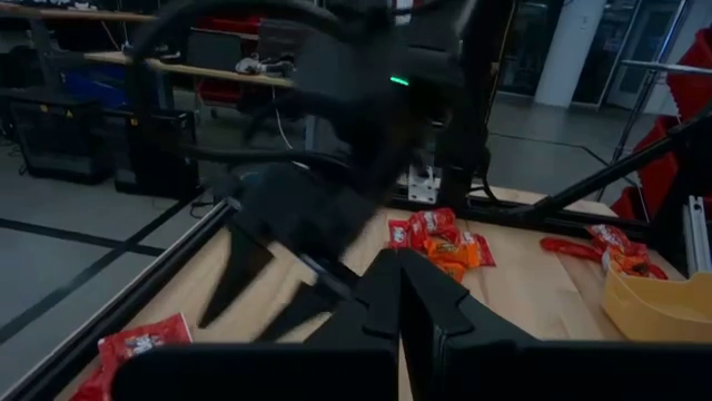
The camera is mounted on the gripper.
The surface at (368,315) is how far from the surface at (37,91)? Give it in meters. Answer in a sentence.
The actual distance between the surface at (37,91) and the surface at (368,315) is close to 3.37 m.
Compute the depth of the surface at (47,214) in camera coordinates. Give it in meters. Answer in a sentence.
From the lens, the surface at (47,214) is about 2.05 m away.
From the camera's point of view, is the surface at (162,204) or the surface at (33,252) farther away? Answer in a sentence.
Of the surface at (33,252) and the surface at (162,204), the one farther from the camera is the surface at (162,204).
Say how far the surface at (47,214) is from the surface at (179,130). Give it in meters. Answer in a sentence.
The Euclidean distance from the surface at (47,214) to the surface at (179,130) measures 0.87 m.
